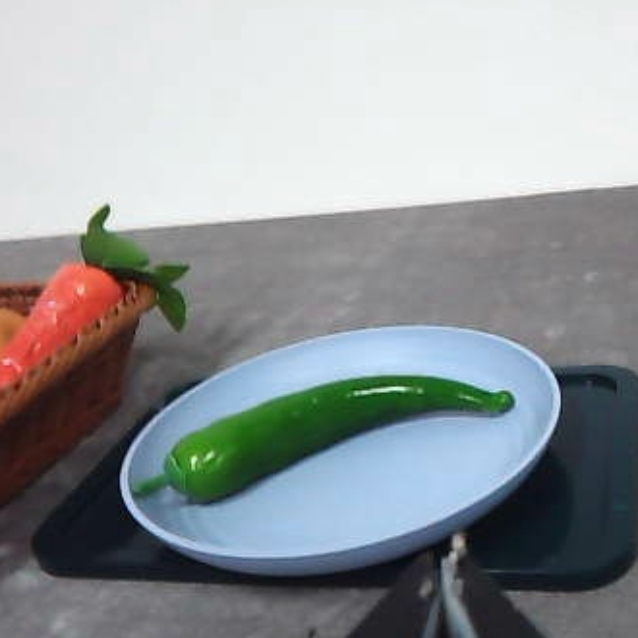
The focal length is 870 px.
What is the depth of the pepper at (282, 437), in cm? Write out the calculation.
Physical size ≈ 15.5 cm
Opposite edges: (140, 482), (459, 382)
Apparent size = √((459 - 140)² + (482 - 382)²) = 334 px
Depth = focal length × physical size / apparent size = 870 × 15.5 / 334 = 40.4 cm
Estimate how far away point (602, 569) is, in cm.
32.3
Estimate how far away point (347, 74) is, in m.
0.717
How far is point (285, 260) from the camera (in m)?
0.698
